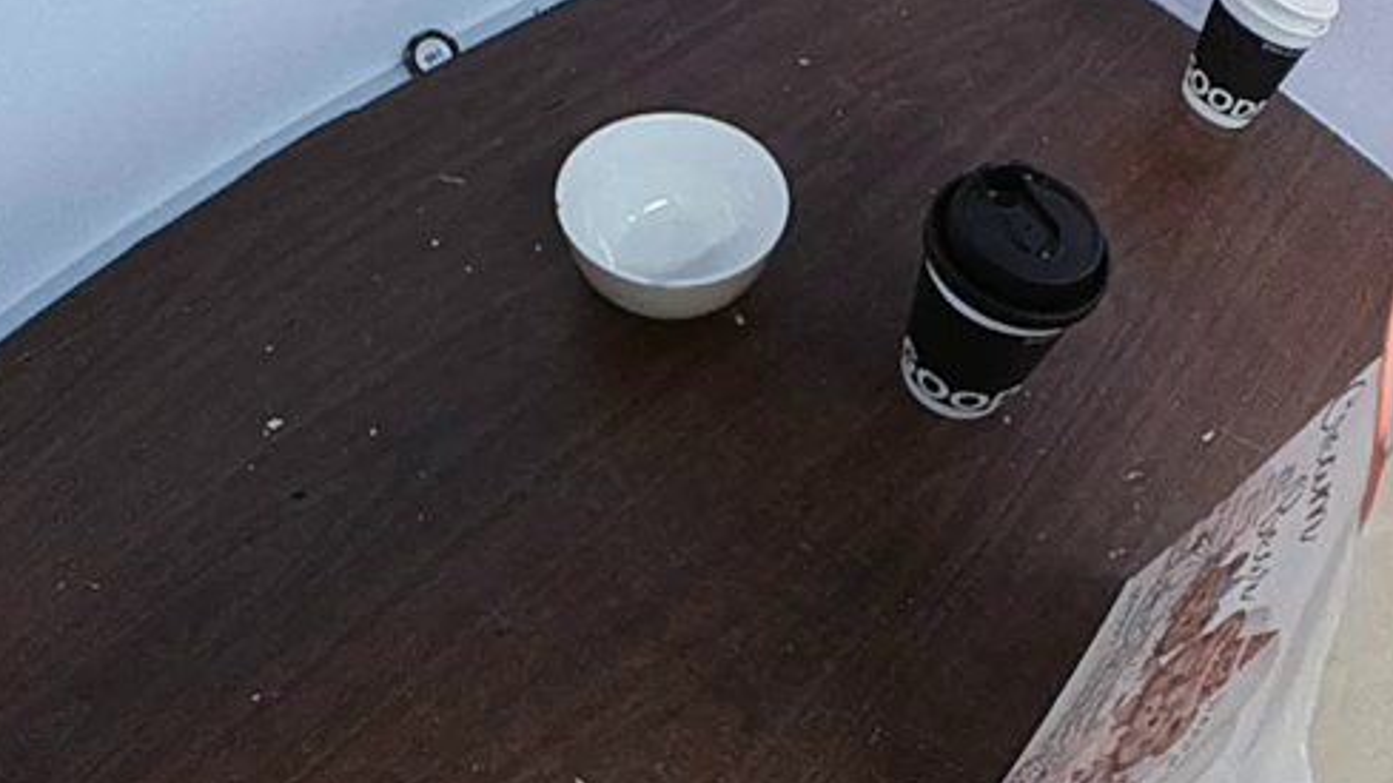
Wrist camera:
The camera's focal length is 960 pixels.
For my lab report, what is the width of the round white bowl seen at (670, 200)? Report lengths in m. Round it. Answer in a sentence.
The estimated width of the round white bowl seen at (670, 200) is 0.11 m.
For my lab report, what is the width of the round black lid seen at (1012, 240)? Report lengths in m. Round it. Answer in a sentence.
The estimated width of the round black lid seen at (1012, 240) is 0.08 m.
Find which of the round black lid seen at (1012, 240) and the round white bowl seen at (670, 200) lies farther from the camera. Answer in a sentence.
Between the round black lid seen at (1012, 240) and the round white bowl seen at (670, 200), the greater distance from the camera belongs to the round white bowl.
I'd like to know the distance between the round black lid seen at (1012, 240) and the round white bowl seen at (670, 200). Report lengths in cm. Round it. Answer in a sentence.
The distance of the round black lid seen at (1012, 240) from the round white bowl seen at (670, 200) is about 20 cm.
